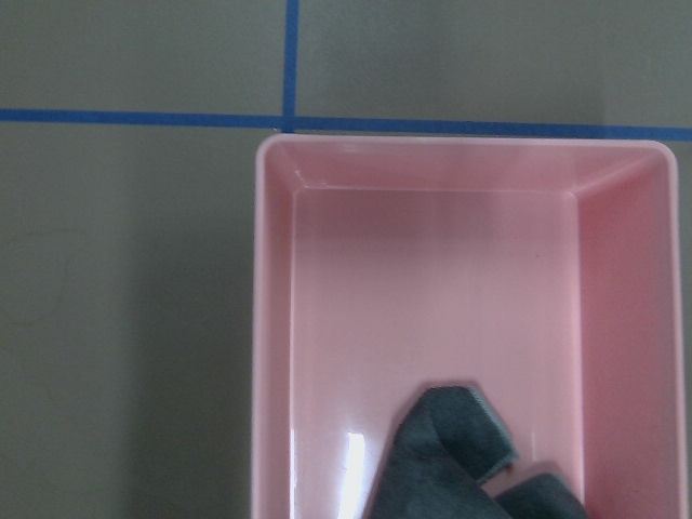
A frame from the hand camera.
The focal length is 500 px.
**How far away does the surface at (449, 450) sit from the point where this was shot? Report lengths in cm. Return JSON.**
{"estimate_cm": 37.6}

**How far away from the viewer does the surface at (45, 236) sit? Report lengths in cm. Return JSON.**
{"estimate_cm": 39.2}

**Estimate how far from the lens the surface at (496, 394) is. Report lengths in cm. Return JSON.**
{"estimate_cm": 38.5}

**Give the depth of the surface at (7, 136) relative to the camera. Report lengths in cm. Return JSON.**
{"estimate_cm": 39.6}

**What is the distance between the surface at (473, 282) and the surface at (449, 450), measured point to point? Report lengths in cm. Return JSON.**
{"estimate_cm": 12.8}

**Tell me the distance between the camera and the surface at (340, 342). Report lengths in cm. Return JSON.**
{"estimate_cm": 38.7}

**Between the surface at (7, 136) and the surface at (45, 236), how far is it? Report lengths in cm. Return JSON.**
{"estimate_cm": 8.6}

